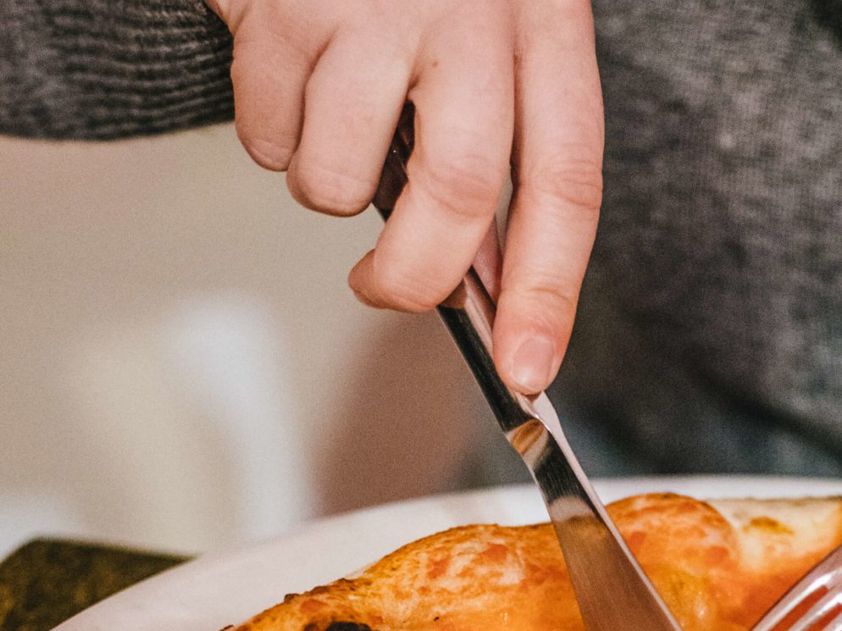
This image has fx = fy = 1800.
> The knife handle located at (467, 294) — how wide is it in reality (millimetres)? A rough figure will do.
15 millimetres
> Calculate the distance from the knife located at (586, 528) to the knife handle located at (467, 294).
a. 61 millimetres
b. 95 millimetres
a.
